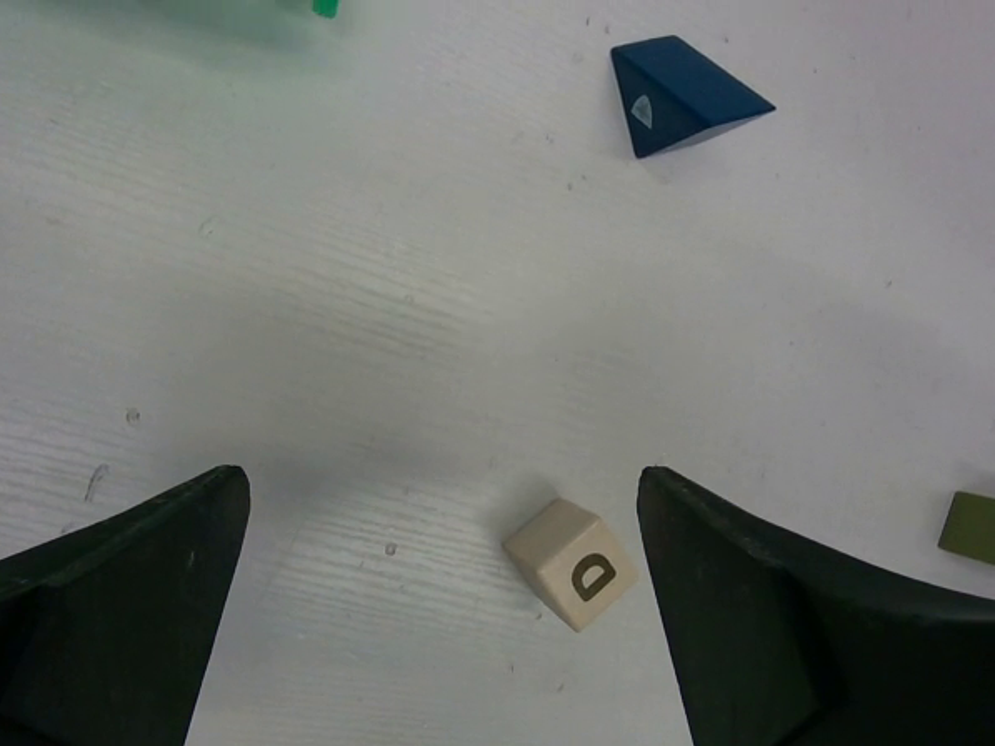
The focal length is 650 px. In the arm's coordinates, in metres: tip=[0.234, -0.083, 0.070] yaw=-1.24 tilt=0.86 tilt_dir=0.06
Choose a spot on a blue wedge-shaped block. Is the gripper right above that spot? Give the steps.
Blue wedge-shaped block: at (682, 100)
Where the gripper would land: (376, 472)
Gap right in the picture ≈ 0.094 m
Gap up in the picture ≈ 0.124 m
Picture right, in the arm's axes = (cos(yaw), sin(yaw)) = (cos(-1.24), sin(-1.24)) = (0.325, -0.946)
Picture up, in the arm's axes = (-sin(yaw), cos(yaw)) = (0.946, 0.325)
Move = gap right × picture right + gap up × picture up = 0.094 × (0.325, -0.946) + 0.124 × (0.946, 0.325) = (0.148, -0.049) m
Goal = tip + move = (0.234, -0.083) + (0.148, -0.049) = (0.382, -0.132) m
Distance to move = √(0.148² + (-0.049)²) = 0.156 m
Lined up (within 0.02 m)? 0.156 ≥ 0.02, so no
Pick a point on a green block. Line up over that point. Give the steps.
Green block: at (967, 537)
Where the gripper would land: (376, 472)
Gap right in the picture ≈ 0.285 m
Gap up in the picture ≈ -0.041 m
Picture right, in the arm's axes = (cos(yaw), sin(yaw)) = (cos(-1.24), sin(-1.24)) = (0.325, -0.946)
Picture up, in the arm's axes = (-sin(yaw), cos(yaw)) = (0.946, 0.325)
Move = gap right × picture right + gap up × picture up = 0.285 × (0.325, -0.946) + (-0.041) × (0.946, 0.325) = (0.054, -0.283) m
Goal = tip + move = (0.234, -0.083) + (0.054, -0.283) = (0.288, -0.366) m
Distance to move = √(0.054² + (-0.283)²) = 0.288 m
Lined up to begin with (within 0.02 m)? 0.288 ≥ 0.02, so no
